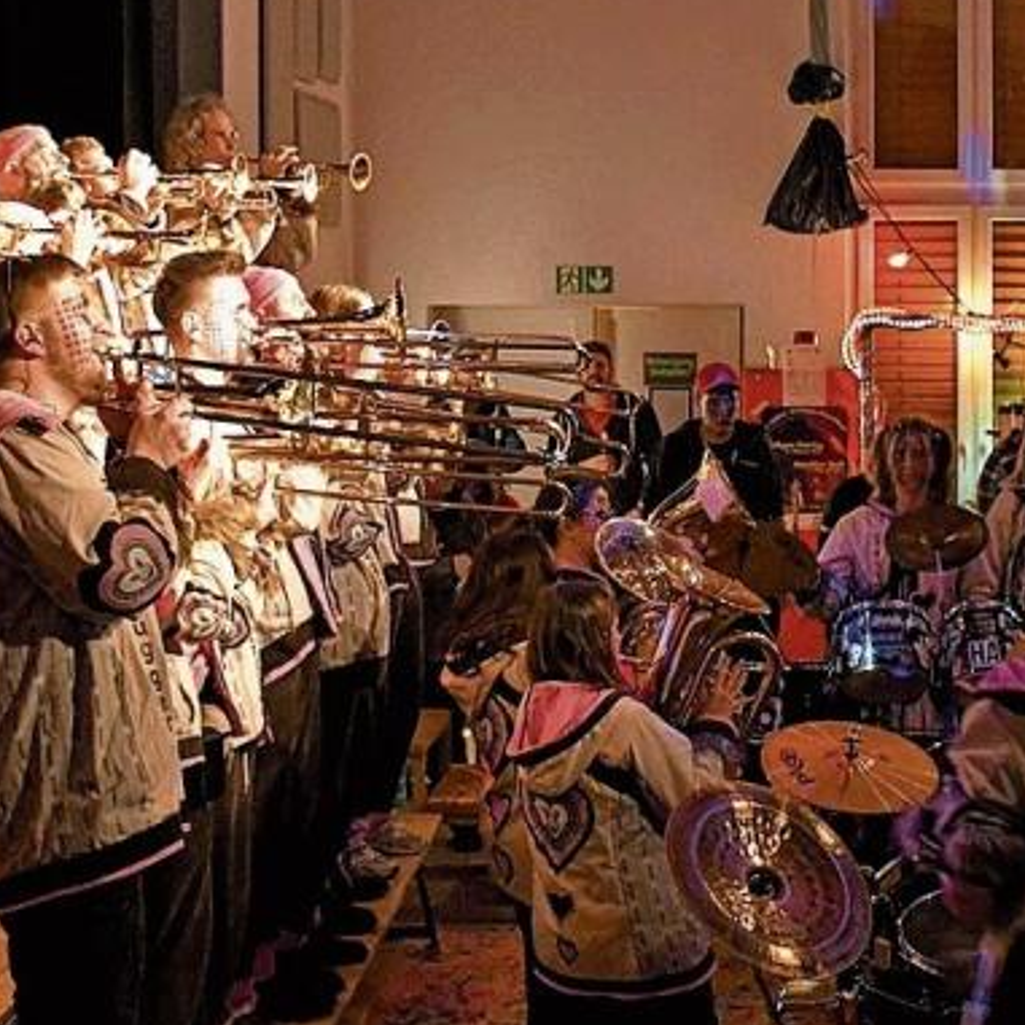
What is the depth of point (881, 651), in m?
6.30
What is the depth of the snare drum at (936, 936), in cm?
437.7
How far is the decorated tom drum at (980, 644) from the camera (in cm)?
630.9
